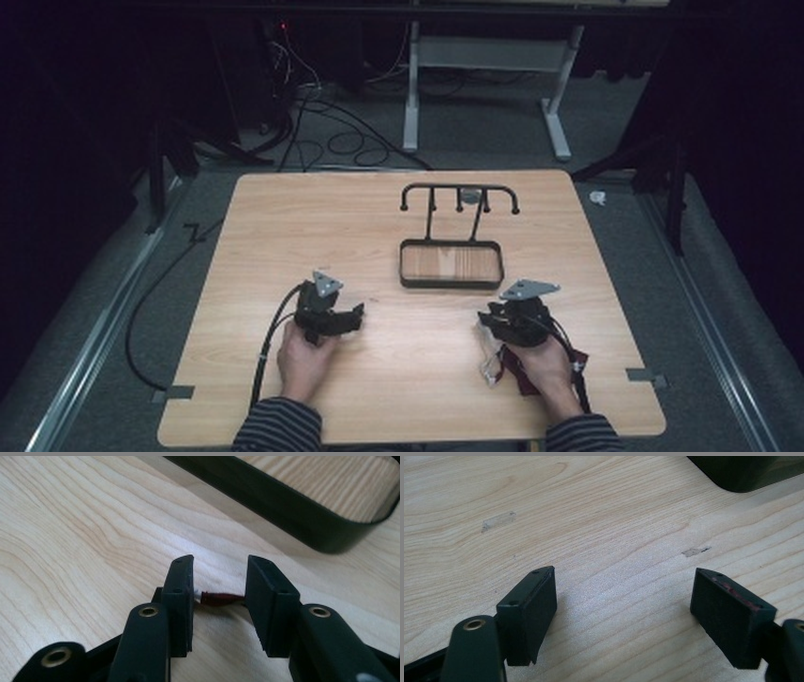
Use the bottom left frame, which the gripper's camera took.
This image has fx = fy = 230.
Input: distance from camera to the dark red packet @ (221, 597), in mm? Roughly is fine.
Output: 116 millimeters
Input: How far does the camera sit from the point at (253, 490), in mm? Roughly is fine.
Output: 137 millimeters
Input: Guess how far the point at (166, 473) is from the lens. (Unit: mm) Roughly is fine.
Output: 169 millimeters
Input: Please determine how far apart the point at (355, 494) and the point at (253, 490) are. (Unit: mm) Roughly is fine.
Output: 66 millimeters
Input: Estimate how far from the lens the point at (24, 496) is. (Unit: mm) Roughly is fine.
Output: 162 millimeters
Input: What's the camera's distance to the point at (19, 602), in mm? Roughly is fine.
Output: 126 millimeters
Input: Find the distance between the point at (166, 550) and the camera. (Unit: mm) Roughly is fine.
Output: 140 millimeters
